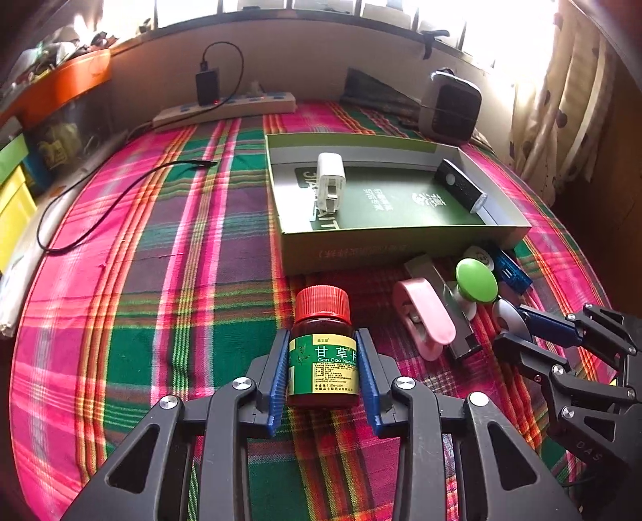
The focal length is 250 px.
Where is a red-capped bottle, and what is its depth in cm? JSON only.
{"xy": [324, 377], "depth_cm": 9.1}
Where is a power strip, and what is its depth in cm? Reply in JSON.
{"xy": [275, 102], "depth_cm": 34.4}
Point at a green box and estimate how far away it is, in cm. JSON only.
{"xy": [395, 214], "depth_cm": 20.4}
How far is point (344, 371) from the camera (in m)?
0.094
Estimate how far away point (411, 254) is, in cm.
16.5
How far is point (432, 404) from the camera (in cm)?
6.6
